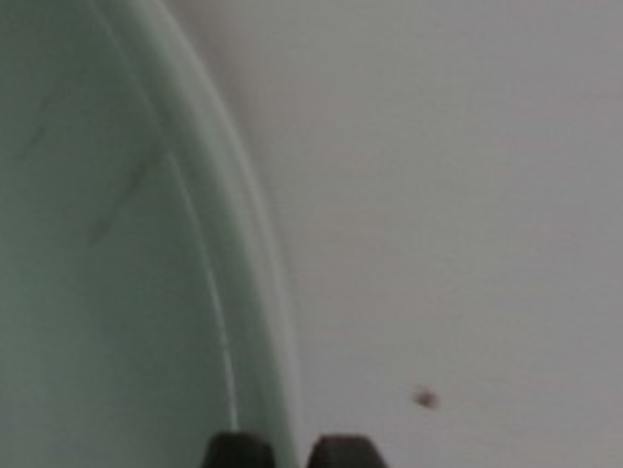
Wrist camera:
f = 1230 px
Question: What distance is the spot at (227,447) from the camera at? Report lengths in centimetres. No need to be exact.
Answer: It's about 11 centimetres away.

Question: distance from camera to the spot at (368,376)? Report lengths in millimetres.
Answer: Looks like 199 millimetres.

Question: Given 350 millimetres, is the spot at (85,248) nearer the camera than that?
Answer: Yes

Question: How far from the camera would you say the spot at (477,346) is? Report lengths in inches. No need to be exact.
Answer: Close to 8 inches.

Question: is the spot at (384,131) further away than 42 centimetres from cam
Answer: No

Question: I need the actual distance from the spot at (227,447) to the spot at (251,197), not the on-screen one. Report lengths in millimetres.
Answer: Straight line: 89 millimetres.

